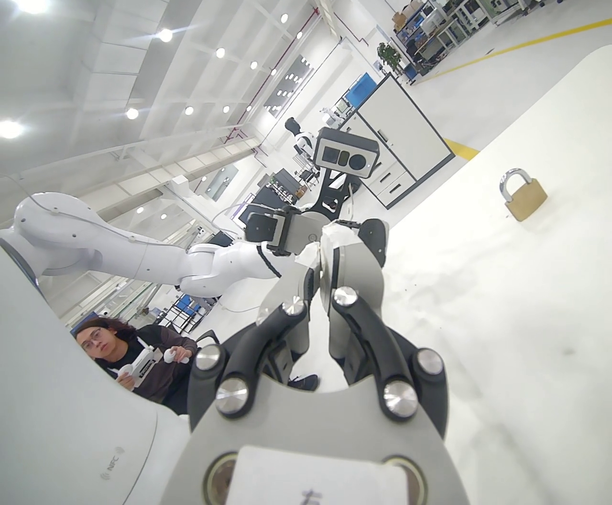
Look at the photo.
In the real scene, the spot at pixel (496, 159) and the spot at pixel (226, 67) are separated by 5.79 meters, point to point.
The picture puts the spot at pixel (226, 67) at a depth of 4.56 meters.
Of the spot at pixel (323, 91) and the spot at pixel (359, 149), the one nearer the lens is the spot at pixel (359, 149).
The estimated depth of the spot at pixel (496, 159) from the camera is 0.39 meters.
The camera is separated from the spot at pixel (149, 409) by 0.34 meters.
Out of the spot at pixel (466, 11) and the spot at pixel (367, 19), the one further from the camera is the spot at pixel (367, 19).
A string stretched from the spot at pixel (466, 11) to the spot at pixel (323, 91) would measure 3.45 meters.
